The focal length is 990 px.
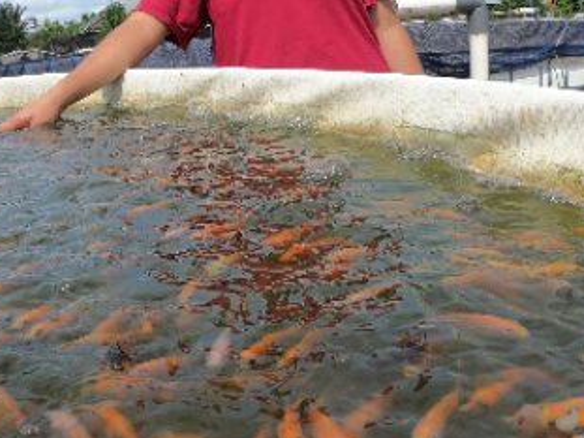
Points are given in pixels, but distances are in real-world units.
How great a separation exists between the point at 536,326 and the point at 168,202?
5.89ft

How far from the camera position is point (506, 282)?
2.77 meters

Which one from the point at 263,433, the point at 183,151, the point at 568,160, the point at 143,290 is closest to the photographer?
the point at 263,433

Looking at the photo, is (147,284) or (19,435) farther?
(147,284)

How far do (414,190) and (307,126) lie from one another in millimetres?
1274

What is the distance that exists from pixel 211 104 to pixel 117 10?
56034mm

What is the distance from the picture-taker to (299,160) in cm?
443

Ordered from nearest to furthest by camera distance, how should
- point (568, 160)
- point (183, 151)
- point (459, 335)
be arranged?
point (459, 335)
point (568, 160)
point (183, 151)

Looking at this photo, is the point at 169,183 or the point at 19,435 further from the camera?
the point at 169,183

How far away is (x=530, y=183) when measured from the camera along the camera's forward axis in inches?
151

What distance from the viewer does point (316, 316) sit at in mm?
2654

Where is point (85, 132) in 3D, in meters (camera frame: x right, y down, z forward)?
(-1.11, -0.46, 5.35)

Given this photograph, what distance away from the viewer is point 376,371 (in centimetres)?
232

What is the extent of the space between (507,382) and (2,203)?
2569 mm

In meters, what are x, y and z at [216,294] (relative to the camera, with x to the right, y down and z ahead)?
(-0.22, 0.22, 2.88)

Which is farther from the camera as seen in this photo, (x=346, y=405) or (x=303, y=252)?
(x=303, y=252)

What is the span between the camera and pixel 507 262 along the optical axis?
2944 millimetres

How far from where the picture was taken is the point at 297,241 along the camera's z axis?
326 cm

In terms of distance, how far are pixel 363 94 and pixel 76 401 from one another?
2.80m

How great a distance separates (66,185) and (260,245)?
1319 millimetres

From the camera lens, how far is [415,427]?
2.05m

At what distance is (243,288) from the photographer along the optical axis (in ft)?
9.55

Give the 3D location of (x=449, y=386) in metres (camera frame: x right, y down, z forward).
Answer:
(0.35, 0.37, 2.22)
